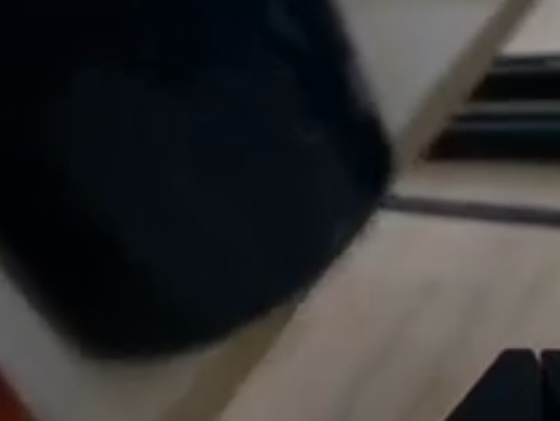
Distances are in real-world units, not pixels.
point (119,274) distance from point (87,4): 2.0 inches
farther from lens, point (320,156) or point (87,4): point (320,156)
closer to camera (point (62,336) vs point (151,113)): point (151,113)
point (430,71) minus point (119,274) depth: 2.4 inches
